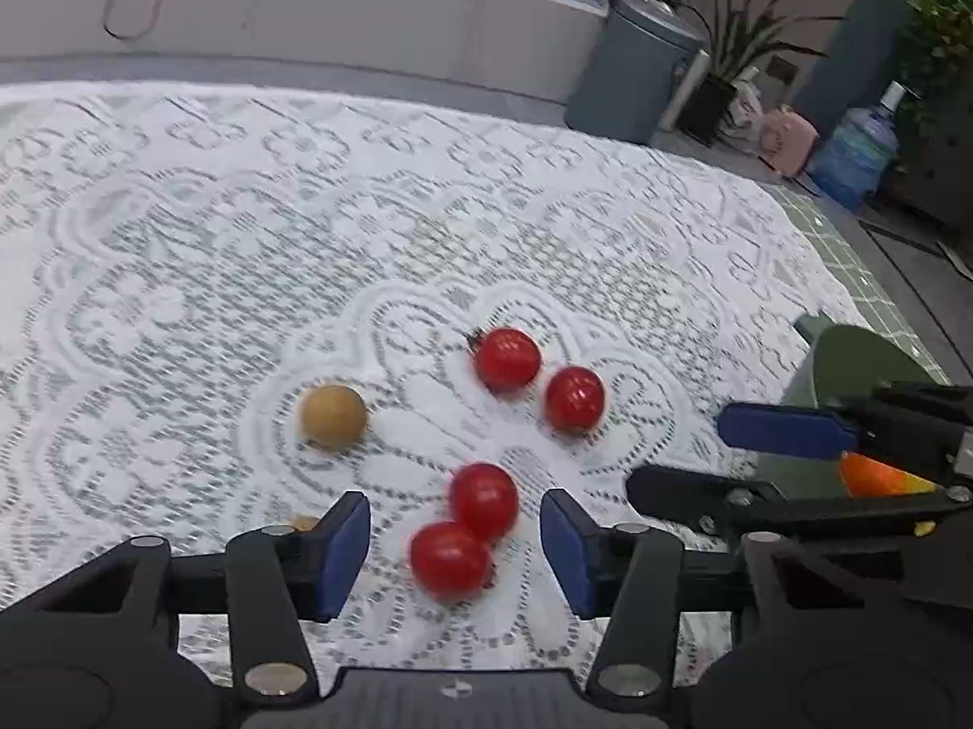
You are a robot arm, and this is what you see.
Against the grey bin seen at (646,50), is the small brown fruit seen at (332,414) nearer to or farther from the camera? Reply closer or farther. Closer
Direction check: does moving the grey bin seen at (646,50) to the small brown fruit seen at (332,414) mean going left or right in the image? Left
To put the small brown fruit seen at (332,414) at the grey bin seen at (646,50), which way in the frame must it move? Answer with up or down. Up
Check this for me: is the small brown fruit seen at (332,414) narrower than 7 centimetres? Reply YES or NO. YES
